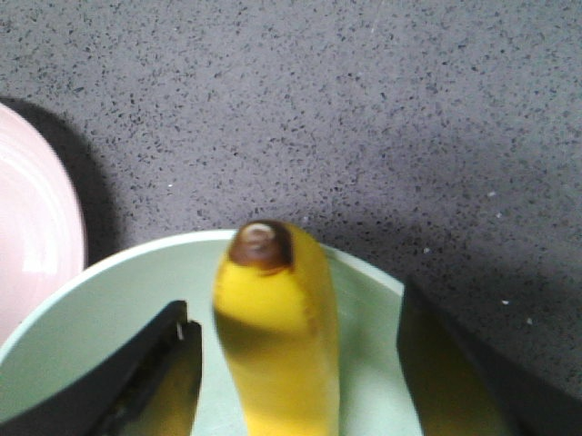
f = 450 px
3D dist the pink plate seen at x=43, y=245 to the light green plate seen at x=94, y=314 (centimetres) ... 10
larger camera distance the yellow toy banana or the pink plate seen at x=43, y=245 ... pink plate
